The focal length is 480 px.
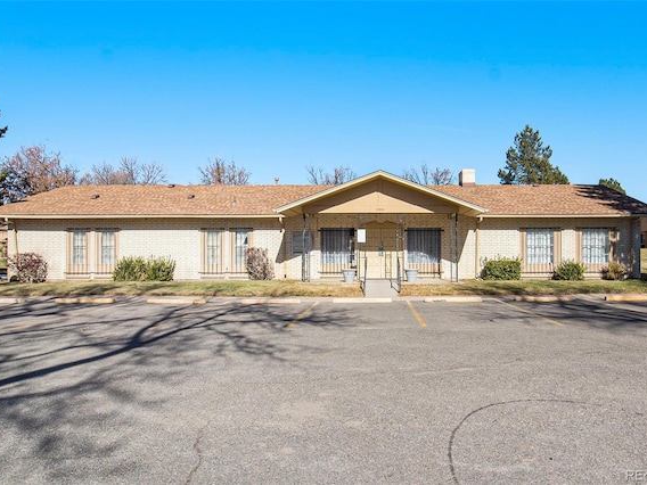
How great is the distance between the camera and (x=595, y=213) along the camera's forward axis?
19.8 m

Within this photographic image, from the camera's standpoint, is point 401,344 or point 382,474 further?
point 401,344

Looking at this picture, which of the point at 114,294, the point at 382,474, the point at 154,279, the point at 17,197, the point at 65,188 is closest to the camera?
the point at 382,474

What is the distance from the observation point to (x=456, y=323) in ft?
33.7

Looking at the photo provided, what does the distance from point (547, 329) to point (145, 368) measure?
7.42 m

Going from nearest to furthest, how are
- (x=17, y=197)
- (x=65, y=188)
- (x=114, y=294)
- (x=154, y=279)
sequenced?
(x=114, y=294) → (x=154, y=279) → (x=65, y=188) → (x=17, y=197)

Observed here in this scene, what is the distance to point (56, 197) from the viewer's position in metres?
22.9

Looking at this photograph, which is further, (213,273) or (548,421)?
(213,273)

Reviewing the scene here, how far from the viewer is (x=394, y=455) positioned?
3960 mm

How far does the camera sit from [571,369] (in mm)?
6398

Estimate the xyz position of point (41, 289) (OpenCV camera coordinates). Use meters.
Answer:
(-10.06, 1.69, 17.46)

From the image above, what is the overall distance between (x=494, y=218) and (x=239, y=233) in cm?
1085

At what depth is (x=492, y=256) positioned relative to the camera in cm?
2026

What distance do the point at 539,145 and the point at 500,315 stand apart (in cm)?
5226

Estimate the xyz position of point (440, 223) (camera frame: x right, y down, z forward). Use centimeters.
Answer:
(500, -80, 2050)

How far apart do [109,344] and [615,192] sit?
78.3 feet

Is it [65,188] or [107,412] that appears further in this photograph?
[65,188]

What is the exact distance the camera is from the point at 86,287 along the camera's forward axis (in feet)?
59.3

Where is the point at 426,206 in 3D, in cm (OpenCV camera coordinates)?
(394, -137, 1832)

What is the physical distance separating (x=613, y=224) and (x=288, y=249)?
1392 centimetres

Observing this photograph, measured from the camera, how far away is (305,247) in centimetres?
2010

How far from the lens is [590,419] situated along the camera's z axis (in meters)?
4.63

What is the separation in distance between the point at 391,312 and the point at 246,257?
968cm
